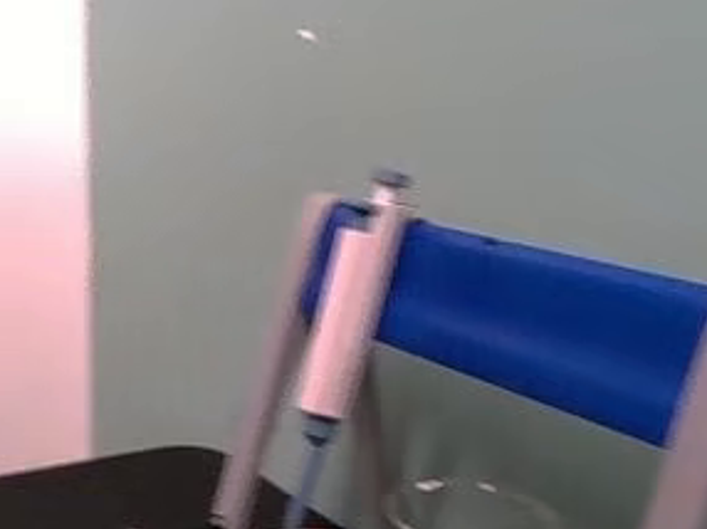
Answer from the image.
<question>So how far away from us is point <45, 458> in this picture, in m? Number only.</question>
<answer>1.091</answer>
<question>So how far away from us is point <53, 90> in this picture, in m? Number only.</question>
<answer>1.007</answer>
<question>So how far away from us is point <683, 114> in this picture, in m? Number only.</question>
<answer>0.514</answer>
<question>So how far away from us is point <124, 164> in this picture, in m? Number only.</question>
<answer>0.986</answer>
